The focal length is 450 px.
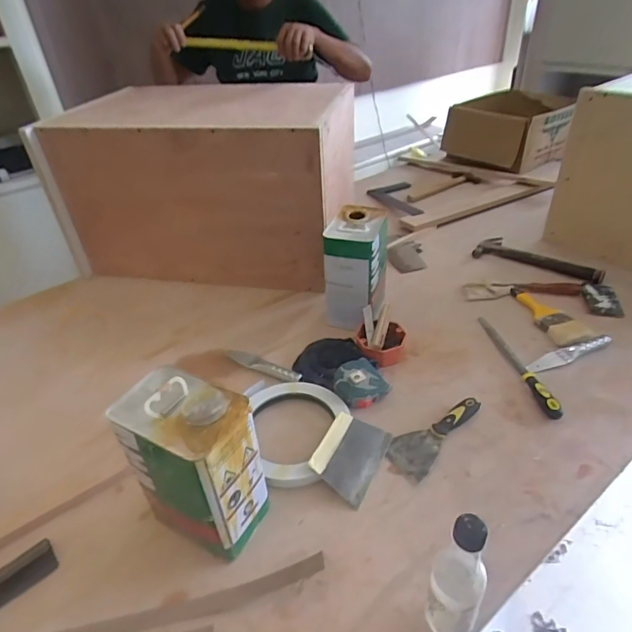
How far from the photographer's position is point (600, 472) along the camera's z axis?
70.6 centimetres

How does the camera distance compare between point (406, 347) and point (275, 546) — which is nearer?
point (275, 546)

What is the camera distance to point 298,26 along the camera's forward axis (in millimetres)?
1307

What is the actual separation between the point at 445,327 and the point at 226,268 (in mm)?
567

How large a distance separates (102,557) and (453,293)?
2.857ft

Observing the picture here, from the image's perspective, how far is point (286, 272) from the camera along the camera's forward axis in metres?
1.153

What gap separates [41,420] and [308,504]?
0.557 metres

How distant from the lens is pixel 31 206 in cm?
158.4

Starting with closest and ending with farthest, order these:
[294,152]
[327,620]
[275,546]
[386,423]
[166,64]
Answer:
1. [327,620]
2. [275,546]
3. [386,423]
4. [294,152]
5. [166,64]

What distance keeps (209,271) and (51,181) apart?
446 millimetres

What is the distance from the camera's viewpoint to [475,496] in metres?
0.686

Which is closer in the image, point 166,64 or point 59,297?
point 59,297

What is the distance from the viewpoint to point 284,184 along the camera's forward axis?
3.243 feet

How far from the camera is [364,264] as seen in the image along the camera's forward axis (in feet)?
2.979

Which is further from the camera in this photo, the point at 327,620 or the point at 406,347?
the point at 406,347

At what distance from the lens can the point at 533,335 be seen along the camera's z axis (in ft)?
3.149

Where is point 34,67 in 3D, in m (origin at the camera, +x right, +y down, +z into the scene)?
(-1.052, -0.929, 1.692)

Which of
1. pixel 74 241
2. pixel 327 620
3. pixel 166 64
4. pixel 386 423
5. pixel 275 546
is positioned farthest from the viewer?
pixel 166 64

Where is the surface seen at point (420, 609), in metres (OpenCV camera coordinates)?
(0.132, 0.371, 0.573)

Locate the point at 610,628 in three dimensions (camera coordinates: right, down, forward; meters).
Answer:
(0.787, 0.833, 1.208)

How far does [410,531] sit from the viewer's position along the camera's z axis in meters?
0.647

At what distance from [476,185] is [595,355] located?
87.9 centimetres

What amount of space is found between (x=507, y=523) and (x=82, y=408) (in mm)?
797
